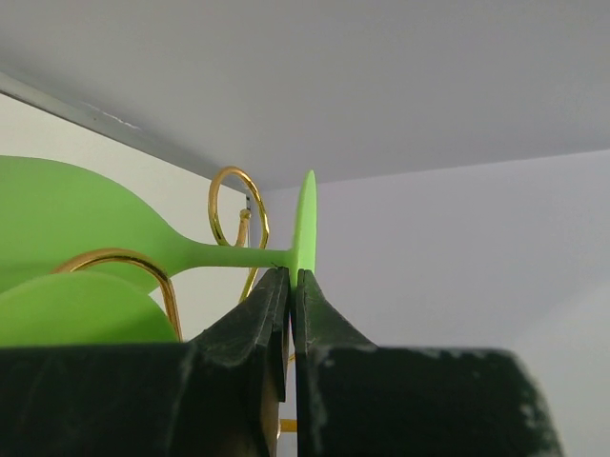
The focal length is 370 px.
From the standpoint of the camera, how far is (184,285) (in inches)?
26.76

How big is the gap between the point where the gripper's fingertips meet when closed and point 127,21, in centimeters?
34.5

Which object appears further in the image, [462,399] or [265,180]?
[265,180]

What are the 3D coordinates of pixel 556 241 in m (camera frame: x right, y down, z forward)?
(0.557, 0.021, 0.832)

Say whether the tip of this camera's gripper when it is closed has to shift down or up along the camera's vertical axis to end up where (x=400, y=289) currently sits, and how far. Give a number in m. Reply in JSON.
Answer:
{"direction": "down", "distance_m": 0.125}

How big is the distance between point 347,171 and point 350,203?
0.102 metres

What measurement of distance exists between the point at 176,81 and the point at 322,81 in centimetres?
18.4

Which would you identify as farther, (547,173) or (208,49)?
(547,173)

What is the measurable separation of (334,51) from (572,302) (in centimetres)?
77.4

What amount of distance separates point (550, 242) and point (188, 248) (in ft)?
2.965

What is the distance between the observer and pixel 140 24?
35.9 centimetres

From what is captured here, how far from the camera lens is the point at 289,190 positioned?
3.337ft

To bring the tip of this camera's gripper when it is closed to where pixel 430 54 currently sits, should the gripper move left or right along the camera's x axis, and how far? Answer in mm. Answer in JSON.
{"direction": "right", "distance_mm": 146}

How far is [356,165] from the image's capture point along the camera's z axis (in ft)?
2.766

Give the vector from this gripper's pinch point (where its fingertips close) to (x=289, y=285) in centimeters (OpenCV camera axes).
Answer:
(-0.2, 0.1, -2.8)

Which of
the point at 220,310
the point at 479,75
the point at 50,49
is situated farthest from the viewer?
the point at 220,310

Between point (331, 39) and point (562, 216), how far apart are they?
2.355ft

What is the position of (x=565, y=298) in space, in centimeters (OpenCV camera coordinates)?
(57.2, 14.8, 82.3)

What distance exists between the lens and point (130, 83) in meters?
0.464

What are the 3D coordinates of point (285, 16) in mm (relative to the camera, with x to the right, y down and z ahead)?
(-23, -209, 359)

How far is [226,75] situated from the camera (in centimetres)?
45.6

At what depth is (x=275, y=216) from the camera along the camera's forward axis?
102.4 centimetres

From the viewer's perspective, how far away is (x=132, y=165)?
58.0cm

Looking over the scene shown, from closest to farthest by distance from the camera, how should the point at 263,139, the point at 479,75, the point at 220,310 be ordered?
the point at 479,75 → the point at 263,139 → the point at 220,310

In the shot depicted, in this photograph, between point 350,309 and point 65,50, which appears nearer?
point 65,50

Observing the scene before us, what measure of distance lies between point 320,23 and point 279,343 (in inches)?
14.50

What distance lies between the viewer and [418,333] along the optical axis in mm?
894
